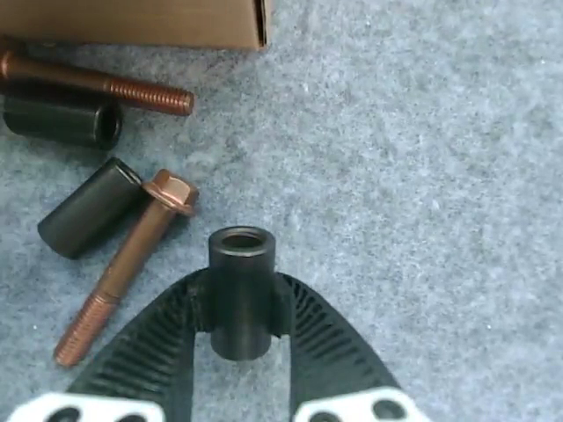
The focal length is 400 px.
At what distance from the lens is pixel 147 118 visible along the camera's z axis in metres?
0.15

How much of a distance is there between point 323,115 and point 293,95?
0.53 inches

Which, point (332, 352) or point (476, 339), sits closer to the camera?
point (332, 352)

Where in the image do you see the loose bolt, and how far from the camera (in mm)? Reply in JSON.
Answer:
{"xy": [127, 263], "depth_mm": 134}

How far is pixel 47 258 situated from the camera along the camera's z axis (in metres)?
0.15

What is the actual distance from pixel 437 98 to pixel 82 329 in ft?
0.48

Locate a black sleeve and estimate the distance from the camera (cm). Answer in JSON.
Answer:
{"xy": [240, 260], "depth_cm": 10.2}

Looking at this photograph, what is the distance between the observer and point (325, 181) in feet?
0.47

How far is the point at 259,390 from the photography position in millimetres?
137

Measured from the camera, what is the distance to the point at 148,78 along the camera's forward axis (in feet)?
0.49

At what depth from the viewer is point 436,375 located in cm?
13.6

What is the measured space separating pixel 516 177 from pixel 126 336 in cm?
13.3

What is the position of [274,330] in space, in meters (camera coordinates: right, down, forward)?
(-0.004, 0.034, 0.113)

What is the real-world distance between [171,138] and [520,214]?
128mm

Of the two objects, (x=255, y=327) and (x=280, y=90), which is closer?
(x=255, y=327)

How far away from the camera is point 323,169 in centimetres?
14.4

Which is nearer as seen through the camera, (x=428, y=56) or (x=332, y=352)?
(x=332, y=352)

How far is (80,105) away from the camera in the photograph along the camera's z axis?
0.14 metres

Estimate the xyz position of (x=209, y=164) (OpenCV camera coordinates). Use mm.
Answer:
(-29, -17, 146)
